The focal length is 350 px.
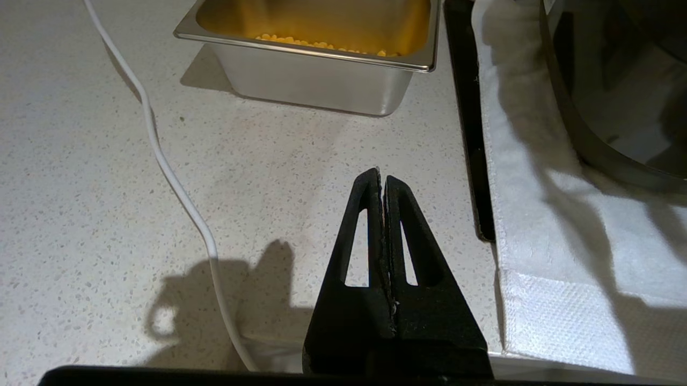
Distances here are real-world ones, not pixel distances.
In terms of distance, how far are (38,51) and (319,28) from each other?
0.367m

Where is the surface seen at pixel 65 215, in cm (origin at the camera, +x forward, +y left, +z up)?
(32.8, 26.5, -1.7)

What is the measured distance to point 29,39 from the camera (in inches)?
18.15

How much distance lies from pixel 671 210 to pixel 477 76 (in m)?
0.251

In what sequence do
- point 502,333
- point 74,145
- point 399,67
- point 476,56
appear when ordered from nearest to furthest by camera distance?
1. point 502,333
2. point 399,67
3. point 74,145
4. point 476,56

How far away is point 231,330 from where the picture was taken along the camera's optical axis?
0.273 metres

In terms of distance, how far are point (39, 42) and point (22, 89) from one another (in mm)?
90

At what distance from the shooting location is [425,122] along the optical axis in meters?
0.406

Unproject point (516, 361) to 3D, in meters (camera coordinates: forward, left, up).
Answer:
(0.270, -0.134, -0.128)

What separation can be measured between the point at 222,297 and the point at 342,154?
0.185 m

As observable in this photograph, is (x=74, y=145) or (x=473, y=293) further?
(x=74, y=145)

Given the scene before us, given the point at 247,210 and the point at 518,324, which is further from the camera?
the point at 247,210

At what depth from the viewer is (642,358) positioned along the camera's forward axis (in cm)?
27.1

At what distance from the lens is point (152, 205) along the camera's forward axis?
33.5 centimetres

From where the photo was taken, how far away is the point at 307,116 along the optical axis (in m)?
0.405

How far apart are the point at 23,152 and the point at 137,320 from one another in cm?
24.5

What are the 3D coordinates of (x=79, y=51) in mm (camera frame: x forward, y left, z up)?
(452, 347, 192)

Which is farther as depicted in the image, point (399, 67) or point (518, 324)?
point (399, 67)

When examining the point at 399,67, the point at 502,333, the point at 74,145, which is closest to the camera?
the point at 502,333

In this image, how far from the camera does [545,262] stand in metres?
0.312

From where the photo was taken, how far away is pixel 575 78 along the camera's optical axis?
0.356 m

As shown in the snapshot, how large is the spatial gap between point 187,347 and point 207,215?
4.63 inches

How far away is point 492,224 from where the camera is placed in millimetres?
334
